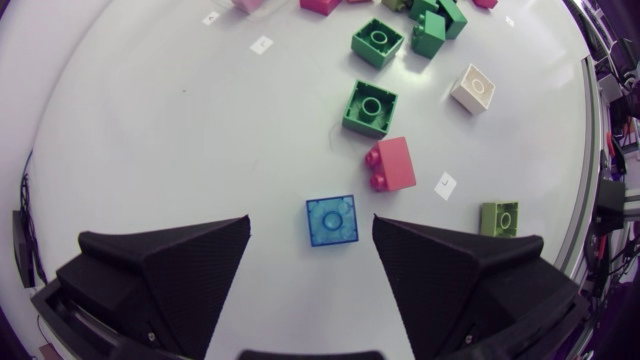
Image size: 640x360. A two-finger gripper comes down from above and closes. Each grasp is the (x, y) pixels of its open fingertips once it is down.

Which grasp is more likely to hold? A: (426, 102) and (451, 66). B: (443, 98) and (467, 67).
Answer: B

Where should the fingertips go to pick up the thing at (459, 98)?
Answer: [[446, 73], [488, 112]]

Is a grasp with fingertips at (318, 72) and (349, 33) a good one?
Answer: No

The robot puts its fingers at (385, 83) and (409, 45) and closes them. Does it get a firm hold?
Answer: No

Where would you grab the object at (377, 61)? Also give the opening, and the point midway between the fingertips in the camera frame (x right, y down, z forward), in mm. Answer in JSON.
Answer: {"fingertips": [[350, 31], [401, 67]], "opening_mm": 55, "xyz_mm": [56, -98, 171]}

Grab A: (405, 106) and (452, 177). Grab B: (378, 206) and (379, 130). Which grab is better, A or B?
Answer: B

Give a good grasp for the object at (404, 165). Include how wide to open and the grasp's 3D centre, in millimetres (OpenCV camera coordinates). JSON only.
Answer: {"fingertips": [[352, 174], [413, 162]], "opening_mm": 47, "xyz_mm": [52, 4, 155]}

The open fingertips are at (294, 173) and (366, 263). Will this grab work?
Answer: Yes

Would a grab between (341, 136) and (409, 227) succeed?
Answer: No

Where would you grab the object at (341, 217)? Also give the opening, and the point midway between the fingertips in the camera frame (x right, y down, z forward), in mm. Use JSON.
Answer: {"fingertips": [[294, 223], [369, 213]], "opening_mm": 54, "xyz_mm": [15, 39, 155]}

